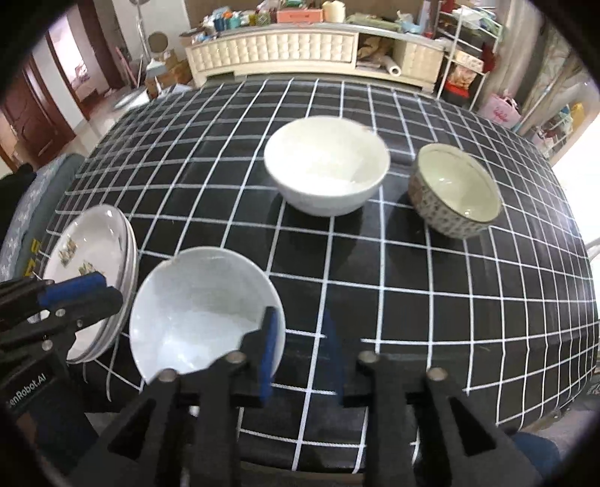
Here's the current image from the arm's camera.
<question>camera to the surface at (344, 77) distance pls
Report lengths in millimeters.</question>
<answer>I'd estimate 1112 millimeters.</answer>
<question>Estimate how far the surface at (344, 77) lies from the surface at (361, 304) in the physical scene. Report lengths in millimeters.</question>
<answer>It comes to 1500 millimeters.</answer>
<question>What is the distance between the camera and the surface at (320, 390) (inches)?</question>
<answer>Its depth is about 5.9 inches.</answer>
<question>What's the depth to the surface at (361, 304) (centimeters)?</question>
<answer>I'd say 17.6 centimeters.</answer>
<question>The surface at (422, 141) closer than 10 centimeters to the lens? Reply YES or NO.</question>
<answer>NO</answer>
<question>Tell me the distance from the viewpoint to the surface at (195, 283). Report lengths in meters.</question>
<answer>Maybe 0.159 meters.</answer>
